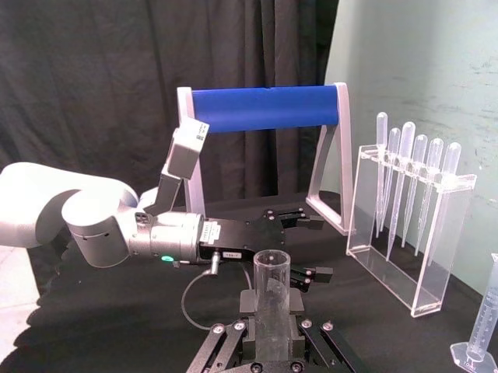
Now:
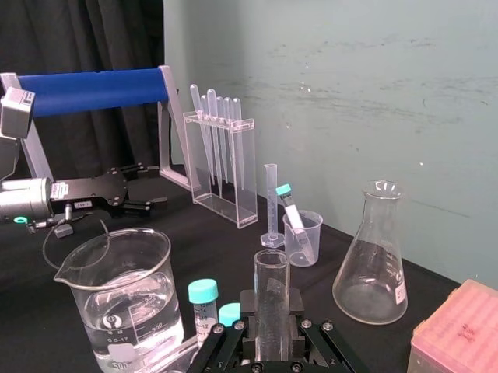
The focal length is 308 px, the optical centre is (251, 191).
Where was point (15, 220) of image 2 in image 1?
[162, 258]
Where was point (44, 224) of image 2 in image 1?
[188, 262]
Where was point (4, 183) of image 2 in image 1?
[159, 216]
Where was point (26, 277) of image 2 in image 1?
[161, 310]
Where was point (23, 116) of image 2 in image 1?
[193, 157]
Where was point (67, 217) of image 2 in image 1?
[213, 270]
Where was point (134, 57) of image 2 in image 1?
[299, 67]
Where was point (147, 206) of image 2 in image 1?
[307, 277]
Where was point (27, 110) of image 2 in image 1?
[198, 150]
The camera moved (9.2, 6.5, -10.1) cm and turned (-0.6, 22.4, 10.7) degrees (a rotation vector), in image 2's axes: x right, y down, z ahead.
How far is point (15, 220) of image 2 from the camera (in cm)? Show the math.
Match in image 1: (162, 258)
Lens distortion: small
With the camera's turn undone = (162, 258) rotated by (0.6, -22.4, -10.7) degrees = (26, 300)
Parallax in y = 300 - 220 = 80 px
Pixels from centre = 300 - 191 = 109 px
Depth = (focal length * move down - pixels from centre * move ahead) / parallax = (308 * 6.5 - 109 * (-10.1)) / 80 = (2002 - (-1100.9)) / 80 = 3102.9 / 80 = 38.8 cm
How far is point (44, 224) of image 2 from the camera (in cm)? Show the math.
Match in image 1: (188, 262)
Lens distortion: small
With the camera's turn undone = (188, 262) rotated by (0.6, -22.4, -10.7) degrees = (63, 295)
Parallax in y = 295 - 224 = 71 px
Pixels from centre = 295 - 191 = 104 px
Depth = (focal length * move down - pixels from centre * move ahead) / parallax = (308 * 6.5 - 104 * (-10.1)) / 71 = (2002 - (-1050.4)) / 71 = 3052.4 / 71 = 43.0 cm
